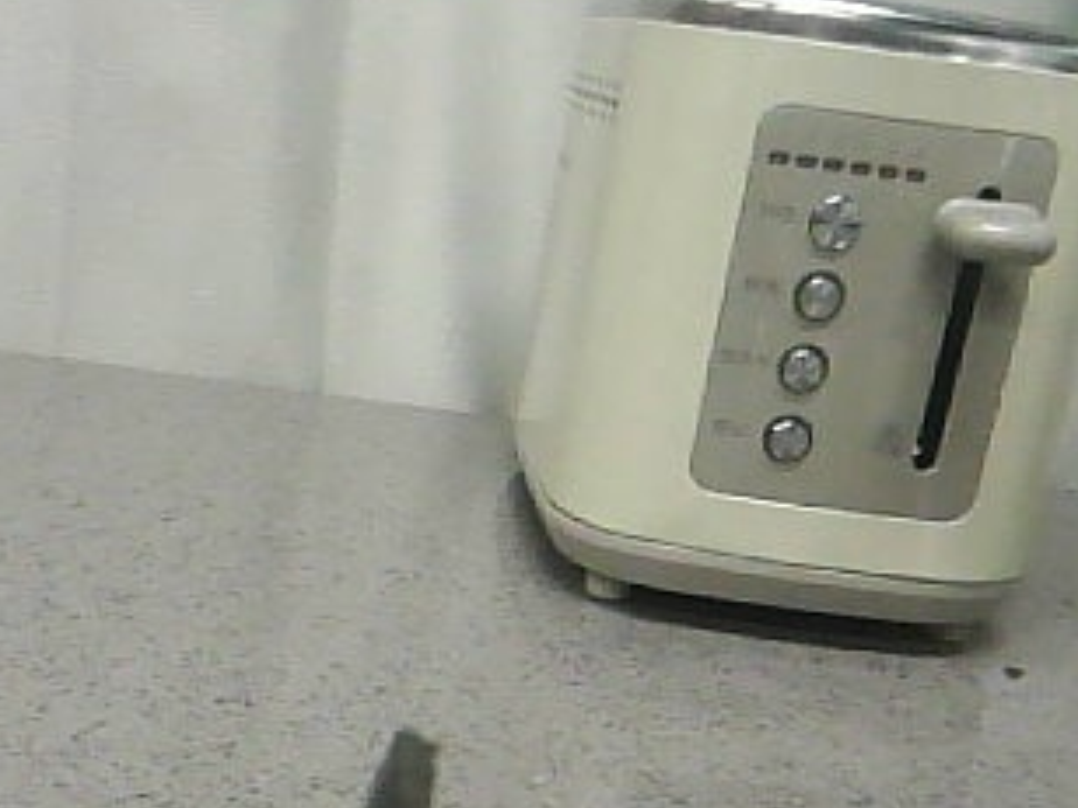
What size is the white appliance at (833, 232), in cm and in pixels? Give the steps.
True size ≈ 16.8 cm
Endpoints: (772, 603), (872, 3)
Size in the image = √((872 - 772)² + (603 - 3)²) = 608 px
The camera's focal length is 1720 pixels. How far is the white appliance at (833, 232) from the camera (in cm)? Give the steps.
Depth = focal length × true size / size in the image = 1720 × 16.8 / 608 = 47.5 cm
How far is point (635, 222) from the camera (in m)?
0.49
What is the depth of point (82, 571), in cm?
50.6
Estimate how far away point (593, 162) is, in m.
0.53
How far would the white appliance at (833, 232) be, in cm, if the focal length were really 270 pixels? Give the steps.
Depth = focal length × true size / size in the image = 270 × 16.8 / 608 = 7.5 cm
